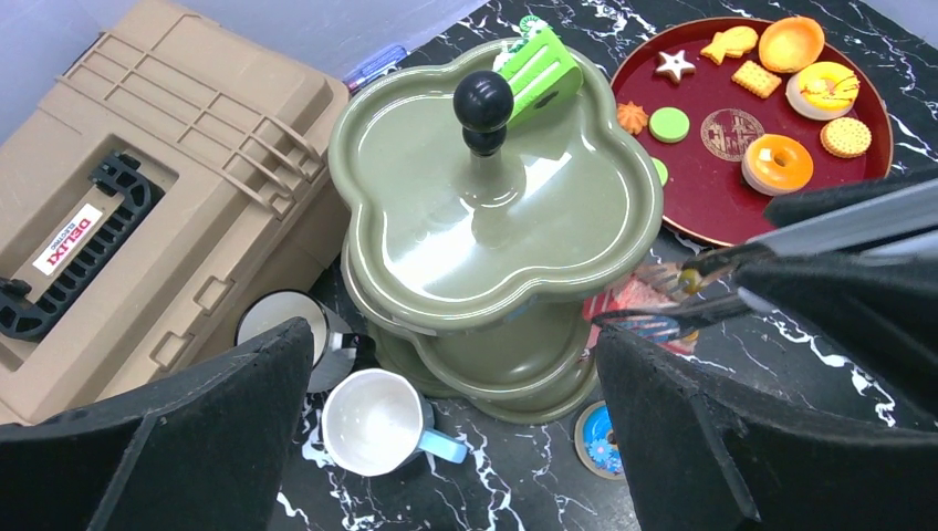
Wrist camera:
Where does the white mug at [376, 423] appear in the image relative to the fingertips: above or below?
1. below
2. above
1
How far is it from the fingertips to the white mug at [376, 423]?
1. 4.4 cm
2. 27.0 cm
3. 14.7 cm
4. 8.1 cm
2
